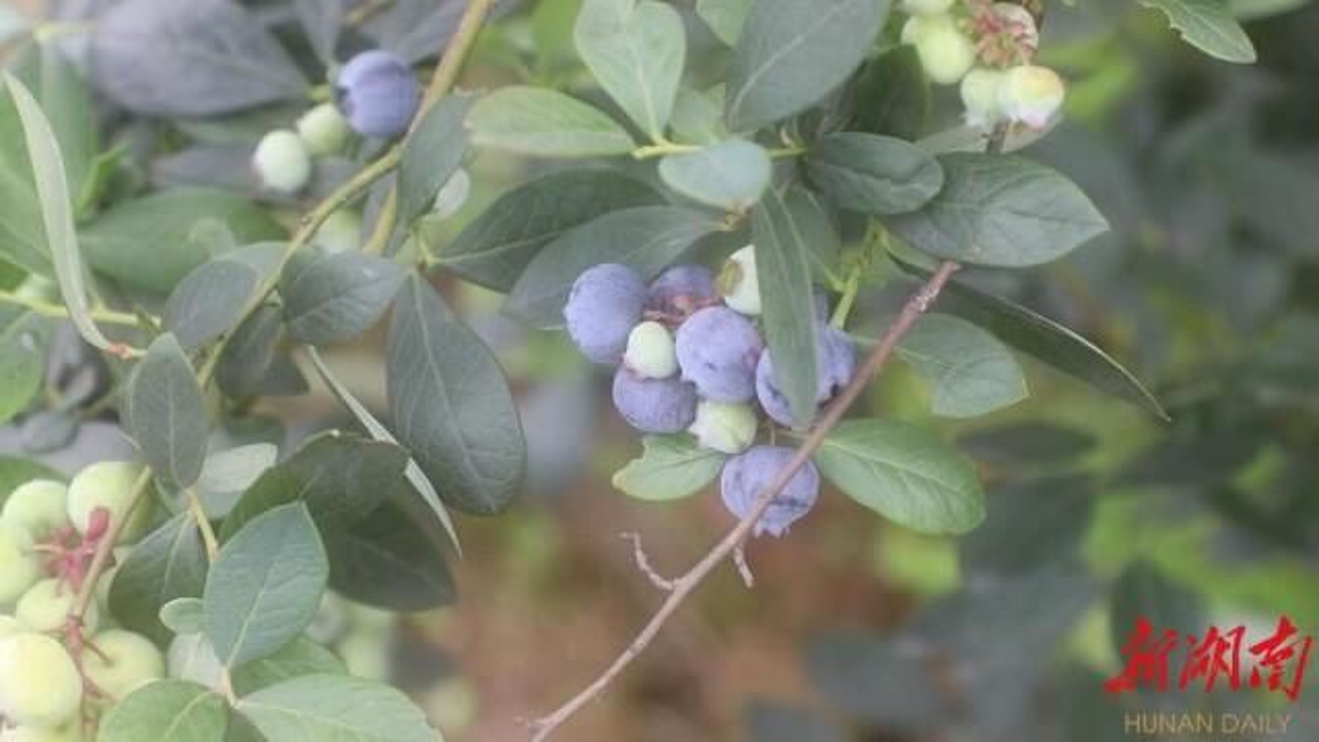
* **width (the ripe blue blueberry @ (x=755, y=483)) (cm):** 1.5
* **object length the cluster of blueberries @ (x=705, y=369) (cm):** 4.7
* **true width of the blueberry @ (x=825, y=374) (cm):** 1.6
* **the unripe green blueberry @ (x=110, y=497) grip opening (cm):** 1.3
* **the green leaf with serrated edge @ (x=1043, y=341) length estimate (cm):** 4.8
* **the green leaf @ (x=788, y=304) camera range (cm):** 38.0
